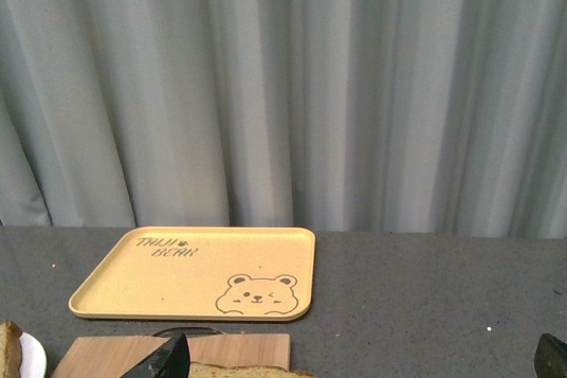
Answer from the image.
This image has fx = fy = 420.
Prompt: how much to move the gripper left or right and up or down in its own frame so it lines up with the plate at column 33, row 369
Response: 0.293 metres to the left; 0.241 metres down

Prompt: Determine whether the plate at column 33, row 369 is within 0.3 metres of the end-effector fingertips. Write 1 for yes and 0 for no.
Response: 0

